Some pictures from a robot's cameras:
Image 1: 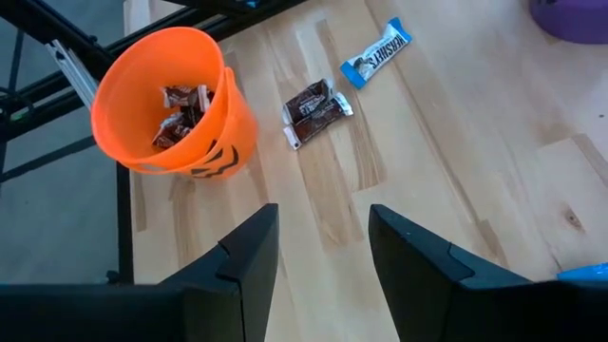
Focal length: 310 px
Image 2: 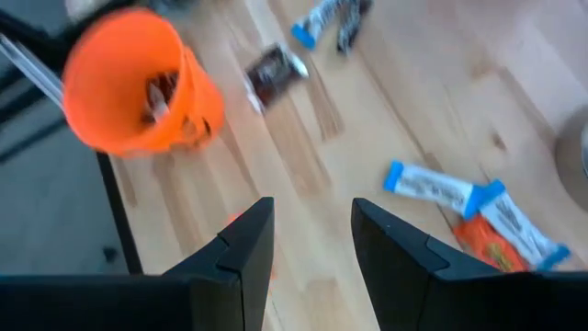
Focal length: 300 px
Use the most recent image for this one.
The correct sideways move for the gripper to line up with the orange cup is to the left.
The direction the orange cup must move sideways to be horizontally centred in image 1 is right.
